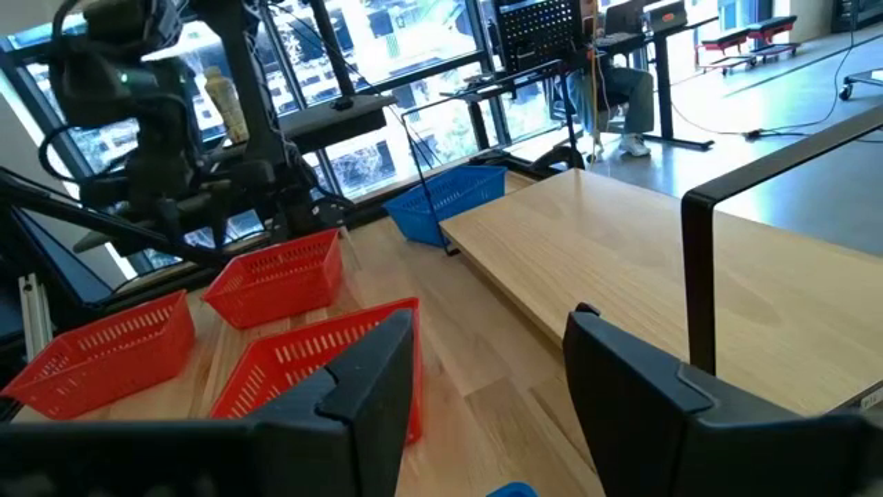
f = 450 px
### Need to know: does aligning with the shelf board @ (635, 278) require a leftward move of the jaws?
no

